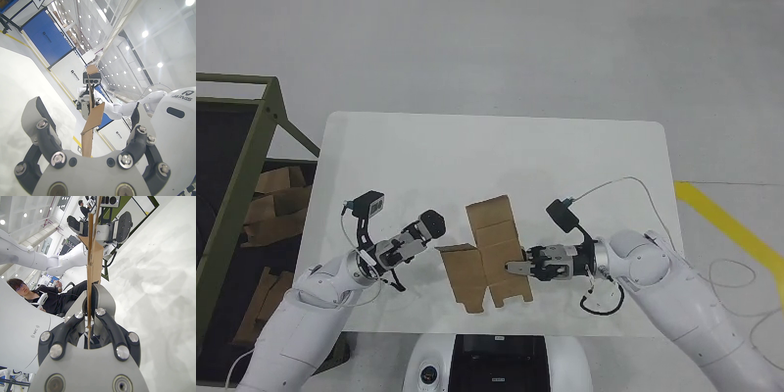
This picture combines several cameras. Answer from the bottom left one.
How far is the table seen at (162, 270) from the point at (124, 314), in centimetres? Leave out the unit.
18.6
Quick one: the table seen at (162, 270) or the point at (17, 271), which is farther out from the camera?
point at (17, 271)
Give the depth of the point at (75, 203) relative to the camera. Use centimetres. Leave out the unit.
440.7
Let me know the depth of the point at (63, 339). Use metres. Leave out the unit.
0.064
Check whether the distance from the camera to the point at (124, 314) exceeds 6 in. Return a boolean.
True
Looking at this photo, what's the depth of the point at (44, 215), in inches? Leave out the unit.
169.1
